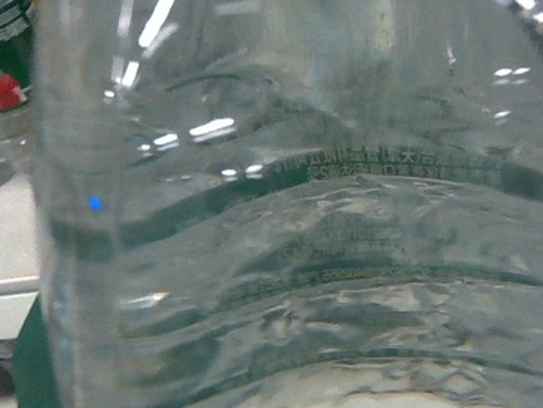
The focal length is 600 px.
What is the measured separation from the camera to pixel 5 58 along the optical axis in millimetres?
341

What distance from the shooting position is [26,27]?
34.3 centimetres

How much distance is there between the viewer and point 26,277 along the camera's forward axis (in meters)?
0.346

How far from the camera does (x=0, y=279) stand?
0.352 meters

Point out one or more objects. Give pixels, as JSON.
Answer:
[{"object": "water", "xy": [368, 262]}]

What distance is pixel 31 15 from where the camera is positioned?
34.4 centimetres
